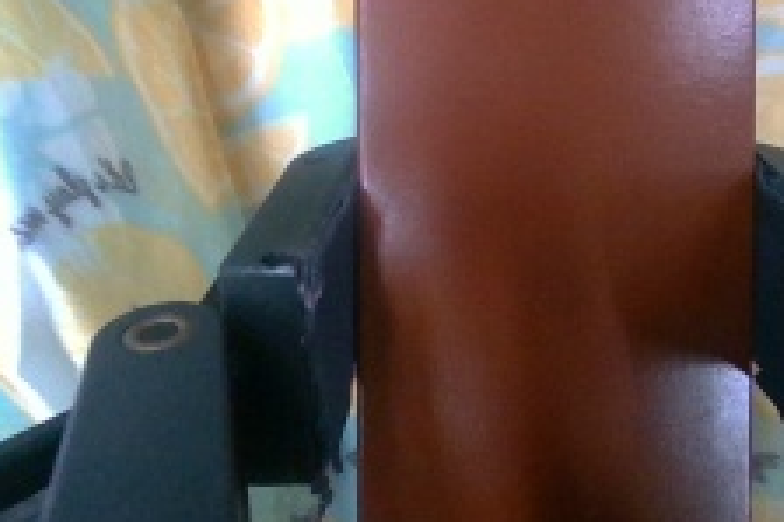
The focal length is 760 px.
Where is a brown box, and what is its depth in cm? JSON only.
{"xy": [551, 96], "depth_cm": 8.8}
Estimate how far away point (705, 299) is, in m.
0.089
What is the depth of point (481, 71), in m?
0.088
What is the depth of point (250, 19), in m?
0.184
